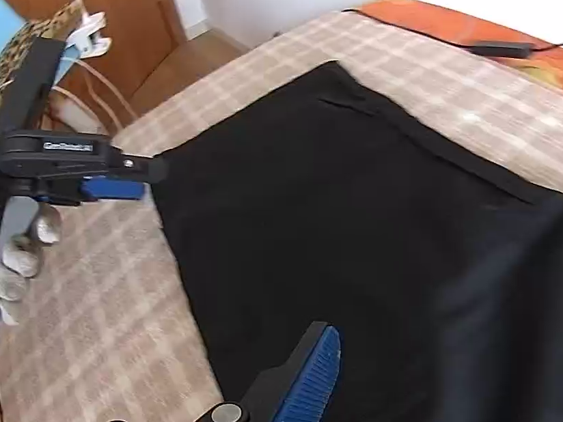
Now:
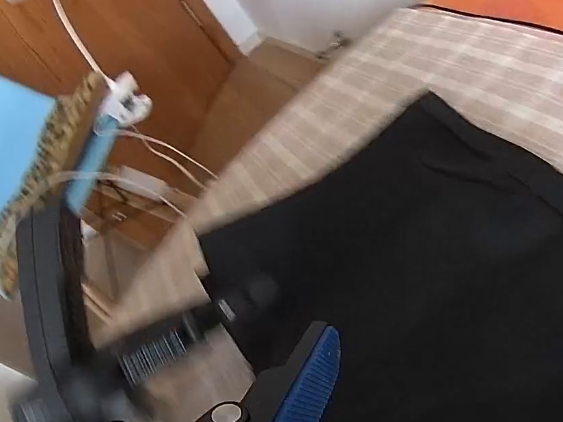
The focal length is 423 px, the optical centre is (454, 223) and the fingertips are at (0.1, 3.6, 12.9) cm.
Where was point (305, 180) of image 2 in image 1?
[232, 108]
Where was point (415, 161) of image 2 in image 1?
[313, 97]
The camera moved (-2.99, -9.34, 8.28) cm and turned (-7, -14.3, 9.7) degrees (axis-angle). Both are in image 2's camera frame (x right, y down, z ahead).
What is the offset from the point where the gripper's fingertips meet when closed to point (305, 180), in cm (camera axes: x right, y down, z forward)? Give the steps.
Same point in image 1: (232, 108)
Lens distortion: too large to triangulate
Depth: about 29.5 cm
Right of the camera: about -10.9 cm
Down from the camera: about -3.2 cm
From the fingertips = (right, down, depth) - fingertips = (-10.9, -3.2, 29.5) - (0.1, 3.6, 12.9) = (-11.0, -6.8, 16.6) cm
Between the fingers? no
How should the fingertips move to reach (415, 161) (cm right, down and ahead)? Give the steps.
Same point in image 1: (313, 97)
Lens distortion: too large to triangulate
Depth: about 25.8 cm
Right of the camera = (x - centre x) * depth / focal length = (415 - 454) * 25.8 / 423 = -2.4 cm
Down from the camera = (y - centre y) * depth / focal length = (161 - 223) * 25.8 / 423 = -3.8 cm
From the fingertips = (right, down, depth) - fingertips = (-2.4, -3.8, 25.8) - (0.1, 3.6, 12.9) = (-2.5, -7.4, 12.9) cm
Between the fingers? no
